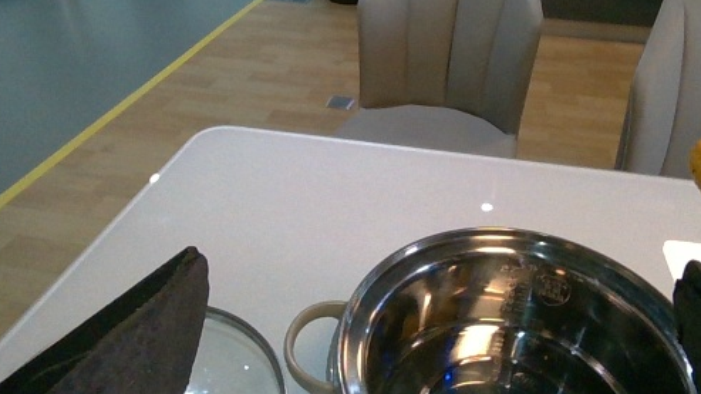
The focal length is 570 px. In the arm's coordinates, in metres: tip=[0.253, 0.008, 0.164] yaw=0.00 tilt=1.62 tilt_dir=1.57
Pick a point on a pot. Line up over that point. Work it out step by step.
Pot: pixel (499, 354)
Going straight down, the gripper lands: below the picture
Offset right in the picture ≈ 0.093 m
Offset up in the picture ≈ 0.251 m
Picture right, in the arm's axes = (cos(yaw), sin(yaw)) = (cos(0.00), sin(0.00)) = (1.000, 0.000)
Picture up, in the arm's axes = (-sin(yaw), cos(yaw)) = (0.000, 1.000)
Move = offset right × picture right + offset up × picture up = 0.093 × (1.000, 0.000) + 0.251 × (0.000, 1.000) = (0.093, 0.251) m
Goal = tip + move = (0.253, 0.008) + (0.093, 0.251) = (0.346, 0.259) m
Length of the move = √(0.093² + 0.251²) = 0.268 m
Lined up to begin with (within 0.02 m)? 0.268 ≥ 0.02, so no
